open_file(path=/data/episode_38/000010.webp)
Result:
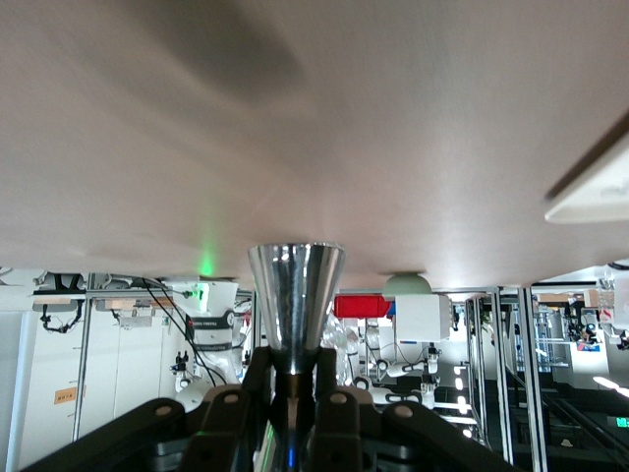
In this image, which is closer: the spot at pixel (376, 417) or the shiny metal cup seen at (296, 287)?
the spot at pixel (376, 417)

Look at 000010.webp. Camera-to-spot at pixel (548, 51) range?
approx. 13 cm

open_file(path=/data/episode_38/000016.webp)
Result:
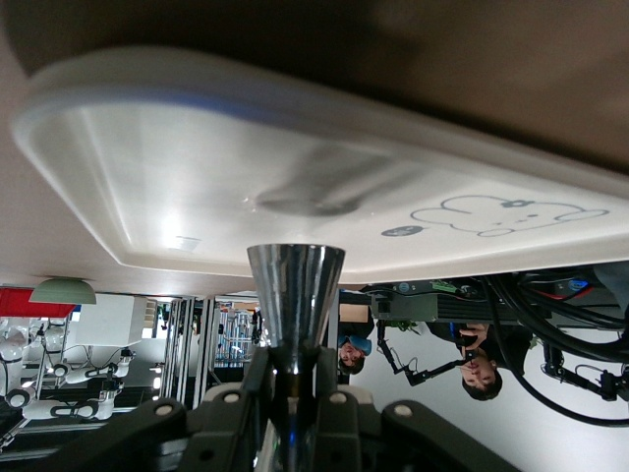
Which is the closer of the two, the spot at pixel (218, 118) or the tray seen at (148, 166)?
the spot at pixel (218, 118)

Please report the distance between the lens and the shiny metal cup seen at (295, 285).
approx. 14 cm

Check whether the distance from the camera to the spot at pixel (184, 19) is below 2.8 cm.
no

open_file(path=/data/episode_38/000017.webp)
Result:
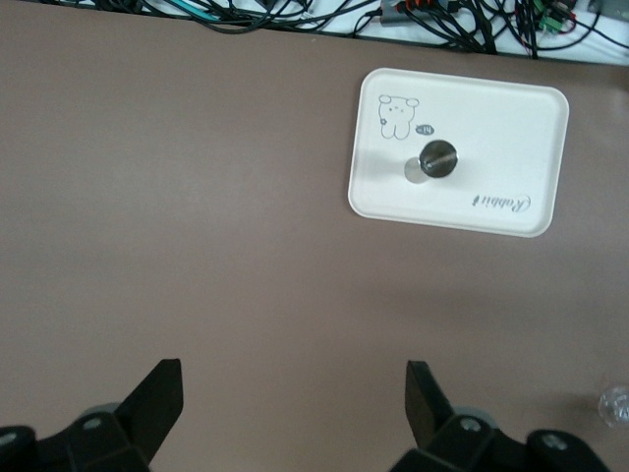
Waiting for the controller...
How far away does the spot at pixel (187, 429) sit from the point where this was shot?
approx. 61 cm

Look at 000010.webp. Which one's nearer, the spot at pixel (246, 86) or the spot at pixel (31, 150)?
the spot at pixel (246, 86)

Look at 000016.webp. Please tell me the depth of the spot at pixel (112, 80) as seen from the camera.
approx. 6 cm

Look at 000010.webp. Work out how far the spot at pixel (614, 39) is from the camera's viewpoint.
approx. 13 cm

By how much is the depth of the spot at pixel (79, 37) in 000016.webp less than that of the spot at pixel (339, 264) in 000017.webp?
52 cm

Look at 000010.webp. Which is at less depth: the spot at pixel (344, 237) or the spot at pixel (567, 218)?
the spot at pixel (567, 218)

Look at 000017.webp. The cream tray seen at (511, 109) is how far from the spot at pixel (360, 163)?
approx. 24 cm

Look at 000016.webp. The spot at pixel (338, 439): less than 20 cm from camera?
yes

